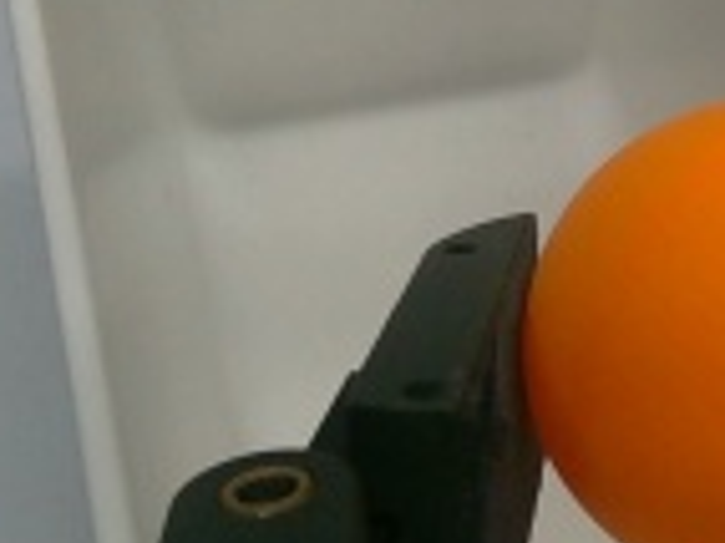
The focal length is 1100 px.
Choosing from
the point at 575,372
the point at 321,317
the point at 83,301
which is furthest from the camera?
the point at 321,317

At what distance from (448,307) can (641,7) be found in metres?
0.14

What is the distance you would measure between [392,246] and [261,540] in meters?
0.15

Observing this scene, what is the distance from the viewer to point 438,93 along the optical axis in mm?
233

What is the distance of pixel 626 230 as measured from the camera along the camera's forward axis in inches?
3.31

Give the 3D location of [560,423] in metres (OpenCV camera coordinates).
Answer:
(0.016, 0.012, 0.086)

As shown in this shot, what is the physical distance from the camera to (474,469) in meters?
0.08

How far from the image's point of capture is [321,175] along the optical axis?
0.23 meters

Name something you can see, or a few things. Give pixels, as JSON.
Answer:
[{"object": "white bin", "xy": [139, 154]}]

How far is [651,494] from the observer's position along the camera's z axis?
80 mm

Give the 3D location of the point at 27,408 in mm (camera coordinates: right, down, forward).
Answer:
(-57, 25, 215)

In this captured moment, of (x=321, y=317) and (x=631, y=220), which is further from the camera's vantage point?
(x=321, y=317)

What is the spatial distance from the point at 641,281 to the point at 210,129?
160mm

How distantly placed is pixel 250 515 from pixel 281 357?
14.1 centimetres

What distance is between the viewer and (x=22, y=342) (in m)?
0.22

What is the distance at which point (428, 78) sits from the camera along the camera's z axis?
0.23 metres

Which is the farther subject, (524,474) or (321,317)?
(321,317)

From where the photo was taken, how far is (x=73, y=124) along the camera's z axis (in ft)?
0.43
